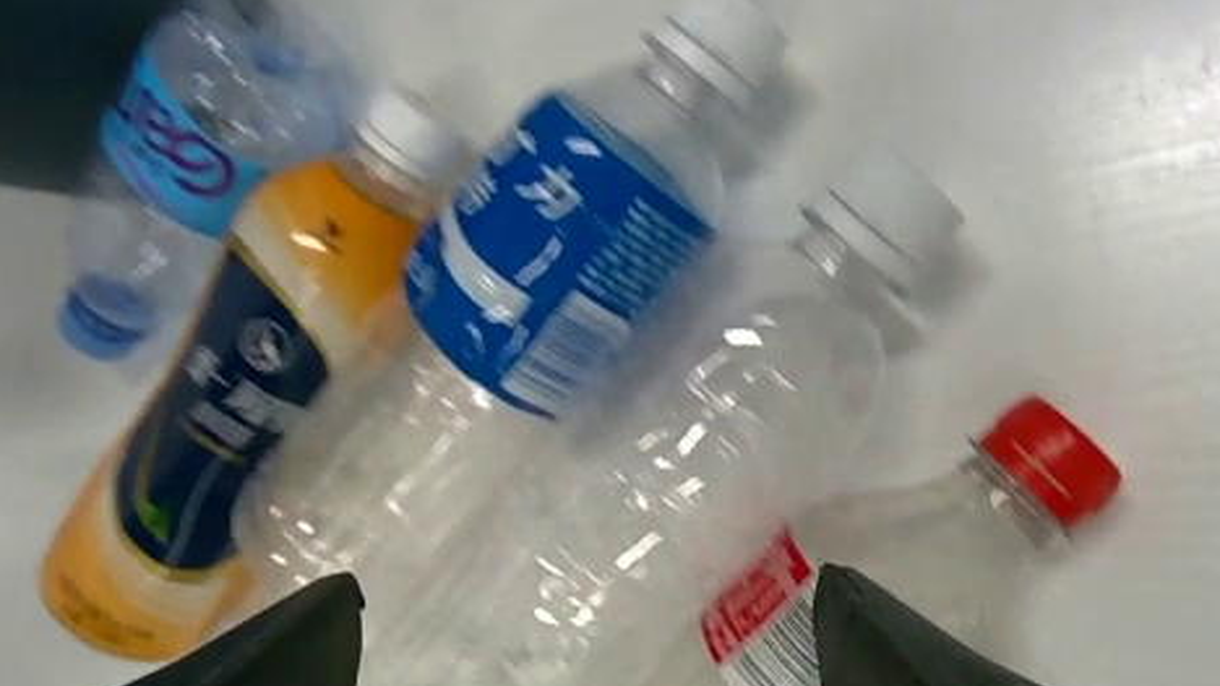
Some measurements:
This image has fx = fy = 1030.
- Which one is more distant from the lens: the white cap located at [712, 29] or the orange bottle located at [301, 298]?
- the orange bottle
